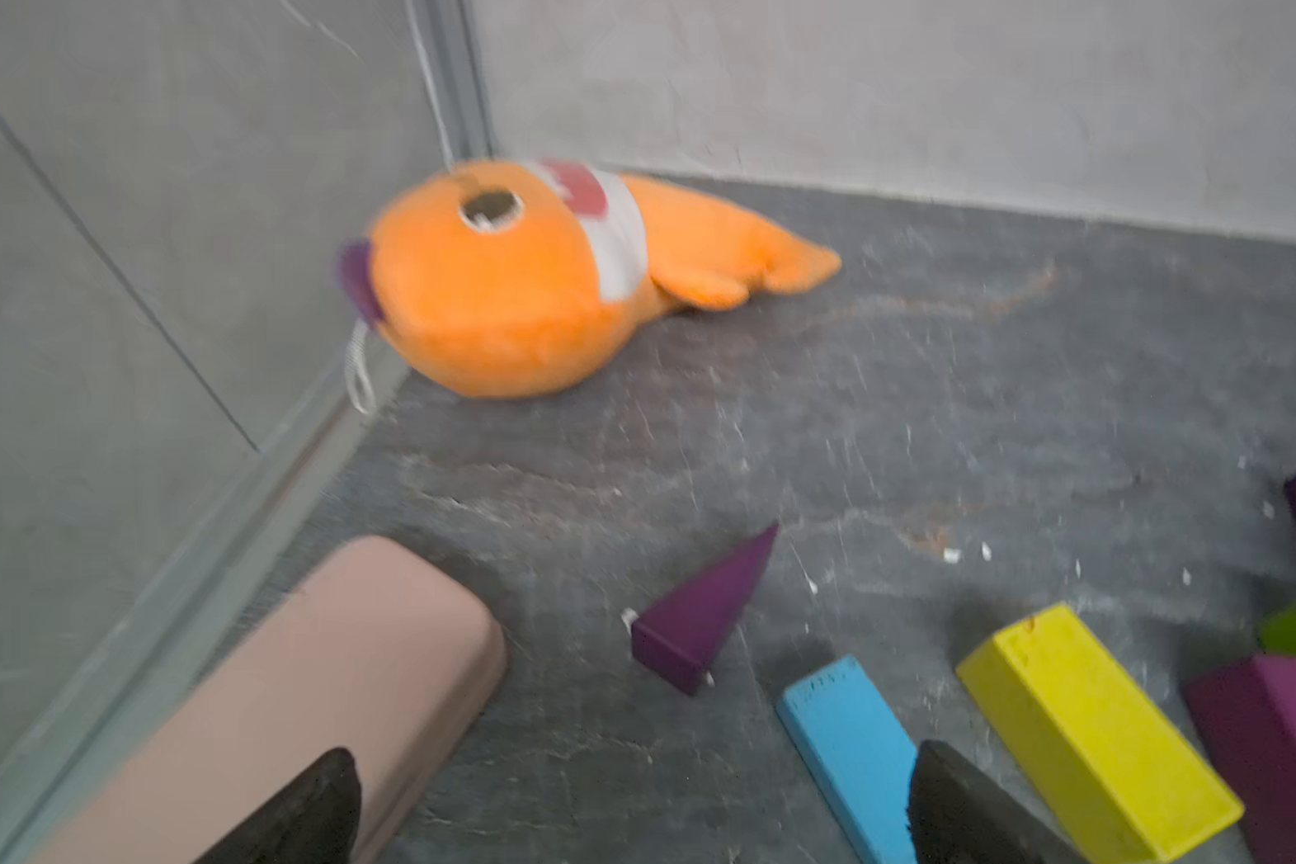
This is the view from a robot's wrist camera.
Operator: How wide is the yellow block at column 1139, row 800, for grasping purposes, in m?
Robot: 0.040 m, roughly.
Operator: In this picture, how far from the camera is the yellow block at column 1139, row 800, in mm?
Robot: The yellow block at column 1139, row 800 sits about 144 mm away.
